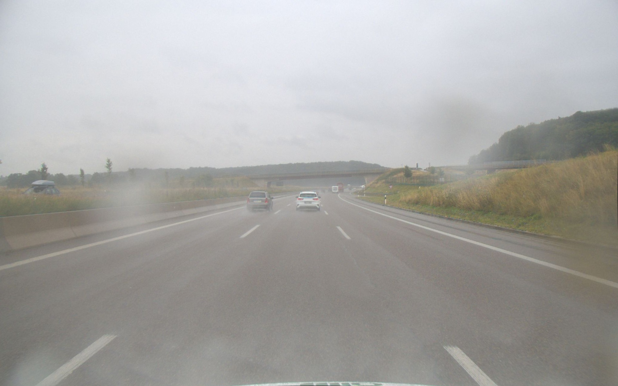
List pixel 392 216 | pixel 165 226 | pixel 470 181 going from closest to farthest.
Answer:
pixel 165 226 < pixel 392 216 < pixel 470 181

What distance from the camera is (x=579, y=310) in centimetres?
693

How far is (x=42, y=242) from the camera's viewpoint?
13.6 metres

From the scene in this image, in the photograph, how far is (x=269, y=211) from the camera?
35.9 meters

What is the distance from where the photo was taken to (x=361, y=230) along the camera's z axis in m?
20.7

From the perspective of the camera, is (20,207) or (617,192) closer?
(20,207)

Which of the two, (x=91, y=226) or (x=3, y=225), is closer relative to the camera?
(x=3, y=225)

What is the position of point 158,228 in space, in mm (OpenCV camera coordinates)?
(-6200, 1457, 20671)

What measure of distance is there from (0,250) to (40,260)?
1.27 metres

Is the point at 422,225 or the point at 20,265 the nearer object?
the point at 20,265

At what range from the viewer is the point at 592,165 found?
26.9 m

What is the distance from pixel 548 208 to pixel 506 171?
1536 cm

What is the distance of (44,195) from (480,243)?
1310 cm

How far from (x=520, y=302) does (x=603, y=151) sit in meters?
25.0

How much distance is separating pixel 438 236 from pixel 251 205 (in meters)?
19.8

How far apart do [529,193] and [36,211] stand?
25.4 m

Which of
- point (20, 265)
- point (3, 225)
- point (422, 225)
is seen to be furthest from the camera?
point (422, 225)

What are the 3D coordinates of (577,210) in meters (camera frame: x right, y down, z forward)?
(11.66, 0.88, 23.03)

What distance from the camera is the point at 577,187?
25436 mm

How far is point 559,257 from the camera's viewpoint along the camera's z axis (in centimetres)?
1219

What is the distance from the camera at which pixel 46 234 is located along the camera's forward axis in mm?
14038

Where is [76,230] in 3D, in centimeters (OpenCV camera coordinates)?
(-727, 117, 1588)

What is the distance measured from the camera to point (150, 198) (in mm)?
25098
